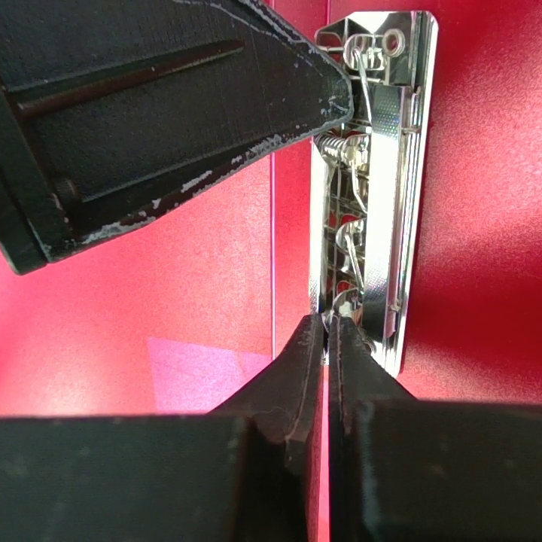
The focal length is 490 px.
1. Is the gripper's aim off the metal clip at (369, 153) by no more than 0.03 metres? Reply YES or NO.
NO.
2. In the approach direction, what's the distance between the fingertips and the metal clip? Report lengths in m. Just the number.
0.021
